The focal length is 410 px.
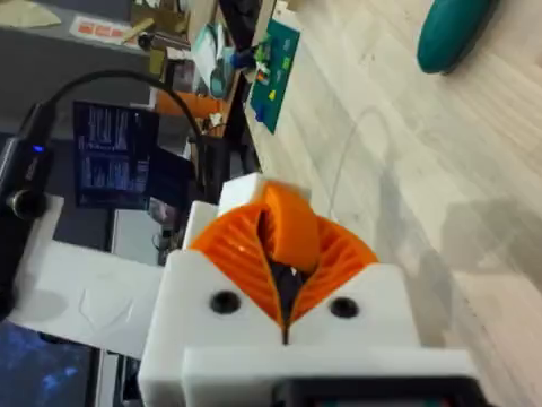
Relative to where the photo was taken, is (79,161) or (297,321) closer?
(297,321)

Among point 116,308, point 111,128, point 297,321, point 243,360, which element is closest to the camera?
point 243,360

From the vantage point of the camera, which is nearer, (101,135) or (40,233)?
(40,233)

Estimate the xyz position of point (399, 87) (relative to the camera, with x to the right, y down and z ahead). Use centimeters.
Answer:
(11.6, -10.5, 37.1)

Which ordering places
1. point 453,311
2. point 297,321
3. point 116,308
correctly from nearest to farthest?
point 297,321 → point 116,308 → point 453,311

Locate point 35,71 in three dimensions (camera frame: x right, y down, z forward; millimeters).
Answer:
(-1778, -995, 3106)

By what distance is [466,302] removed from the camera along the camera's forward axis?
0.281 m

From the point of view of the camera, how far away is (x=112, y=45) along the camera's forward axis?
3.294m

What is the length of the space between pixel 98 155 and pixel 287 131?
5.693 feet

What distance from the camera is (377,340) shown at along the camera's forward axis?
5.04 inches

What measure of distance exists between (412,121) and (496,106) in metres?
0.083

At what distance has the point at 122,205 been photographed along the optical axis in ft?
7.803

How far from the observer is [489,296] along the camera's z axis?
265 millimetres

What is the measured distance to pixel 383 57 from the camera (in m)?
0.398

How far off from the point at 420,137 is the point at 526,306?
0.501 feet

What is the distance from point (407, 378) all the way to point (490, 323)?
189 mm

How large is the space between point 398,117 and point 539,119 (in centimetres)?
13.8

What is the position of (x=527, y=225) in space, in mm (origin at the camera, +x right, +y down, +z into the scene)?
(152, 13, 243)

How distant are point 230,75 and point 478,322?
4.275 ft

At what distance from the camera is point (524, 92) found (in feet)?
0.829

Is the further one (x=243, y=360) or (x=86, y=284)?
(x=86, y=284)

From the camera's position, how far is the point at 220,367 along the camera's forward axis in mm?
111

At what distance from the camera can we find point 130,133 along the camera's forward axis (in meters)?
2.037
